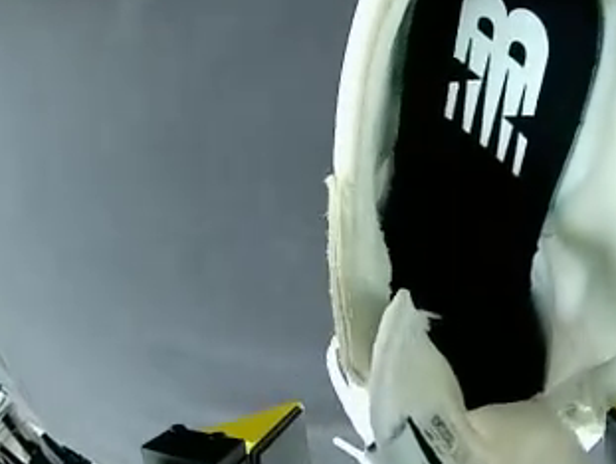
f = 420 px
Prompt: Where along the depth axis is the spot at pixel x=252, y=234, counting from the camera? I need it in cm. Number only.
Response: 21.9

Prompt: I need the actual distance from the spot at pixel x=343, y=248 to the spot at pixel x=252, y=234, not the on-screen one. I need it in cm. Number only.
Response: 12.8

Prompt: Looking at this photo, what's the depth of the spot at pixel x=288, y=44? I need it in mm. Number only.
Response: 169

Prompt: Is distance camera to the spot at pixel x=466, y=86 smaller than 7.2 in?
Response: yes

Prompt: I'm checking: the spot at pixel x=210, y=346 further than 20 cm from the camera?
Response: yes

